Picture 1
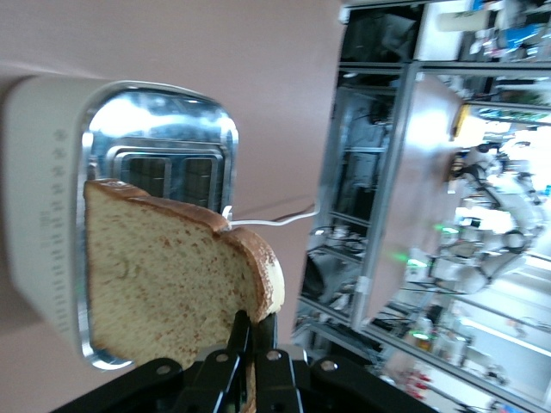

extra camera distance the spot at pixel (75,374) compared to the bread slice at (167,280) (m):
0.267
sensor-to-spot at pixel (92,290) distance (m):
0.238
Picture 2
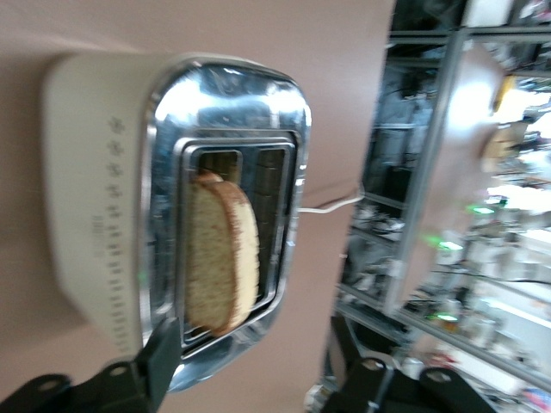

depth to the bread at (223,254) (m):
0.194
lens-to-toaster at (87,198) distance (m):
0.231
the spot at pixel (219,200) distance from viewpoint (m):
0.191
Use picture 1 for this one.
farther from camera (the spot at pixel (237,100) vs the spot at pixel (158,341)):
spot at pixel (237,100)
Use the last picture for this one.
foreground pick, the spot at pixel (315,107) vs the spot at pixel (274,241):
spot at pixel (274,241)
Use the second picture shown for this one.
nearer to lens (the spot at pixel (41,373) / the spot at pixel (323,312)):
spot at pixel (41,373)
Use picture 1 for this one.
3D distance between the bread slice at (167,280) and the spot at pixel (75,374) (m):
0.391
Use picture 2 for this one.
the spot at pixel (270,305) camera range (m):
0.316
